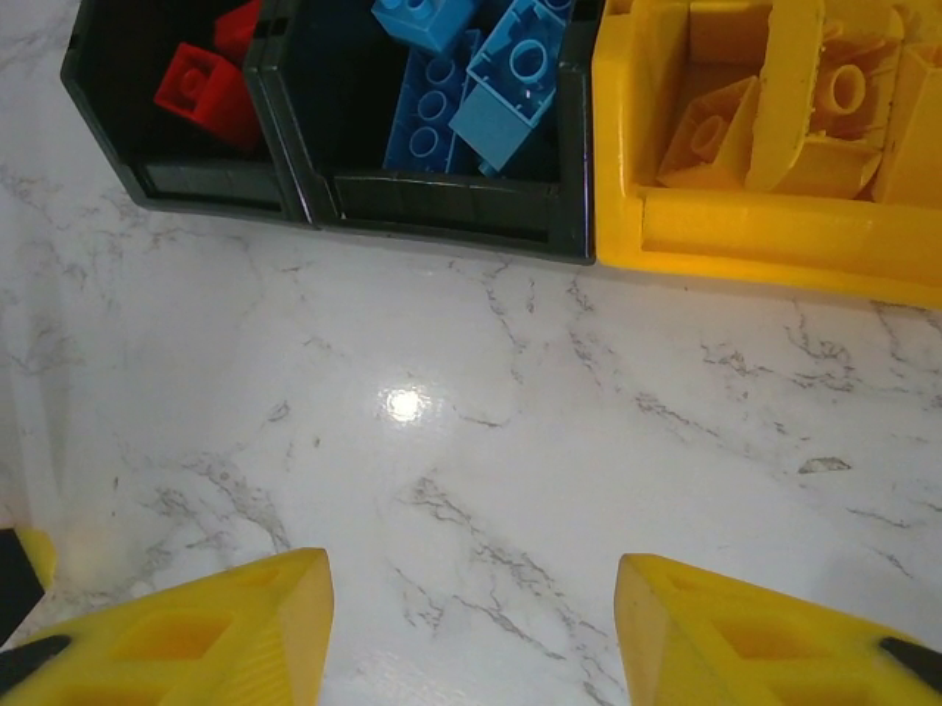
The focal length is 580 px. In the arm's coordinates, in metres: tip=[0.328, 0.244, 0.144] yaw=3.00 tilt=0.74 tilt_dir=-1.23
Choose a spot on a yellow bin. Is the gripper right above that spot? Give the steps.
Yellow bin: pixel (766, 237)
Going straight down, the gripper lands at: (615, 527)
Offset right in the image ≈ 0.054 m
Offset up in the image ≈ 0.086 m
Image right, in the arm's axes = (cos(yaw), sin(yaw)) = (cos(3.00), sin(3.00)) = (-0.990, 0.141)
Image up, in the arm's axes = (-sin(yaw), cos(yaw)) = (-0.141, -0.990)
Move = offset right × image right + offset up × image up = 0.054 × (-0.990, 0.141) + 0.086 × (-0.141, -0.990) = (-0.066, -0.078) m
Target = tip + move = (0.328, 0.244) + (-0.066, -0.078) = (0.262, 0.166) m
Length of the move = √((-0.066)² + (-0.078)²) = 0.102 m
Lined up (within 0.02 m)? 0.102 ≥ 0.02, so no
